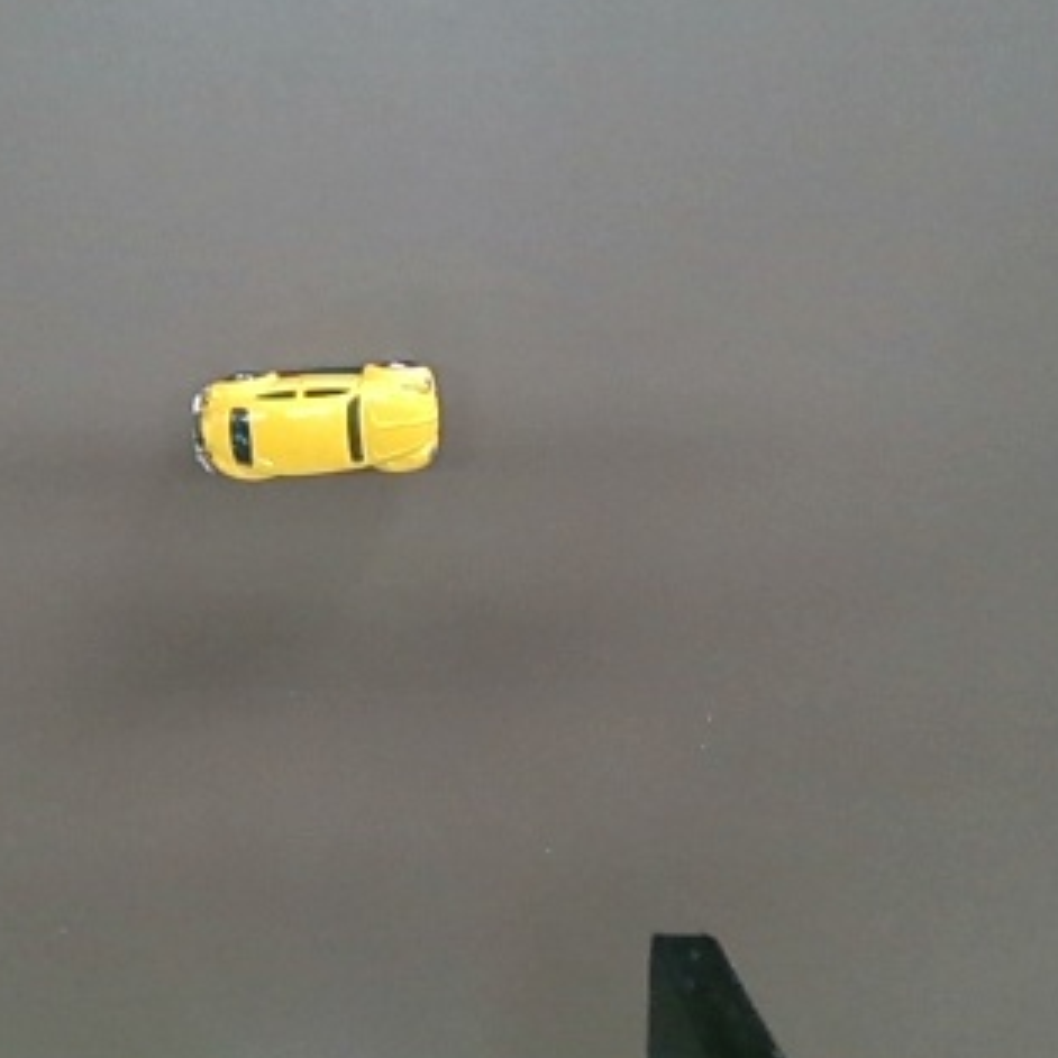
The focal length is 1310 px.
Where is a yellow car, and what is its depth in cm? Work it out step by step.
Pixel: (365, 416)
Edges: (196, 429), (438, 413)
Apparent size = √((438 − 196)² + (429 − 413)²) = 243 px
Real size ≈ 10.7 cm
Distance from the camera = focal length × real size ÷ apparent size = 1310 × 10.7 ÷ 243 = 57.7 cm
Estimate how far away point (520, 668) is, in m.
0.630
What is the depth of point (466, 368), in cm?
59.4
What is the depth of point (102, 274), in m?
0.582
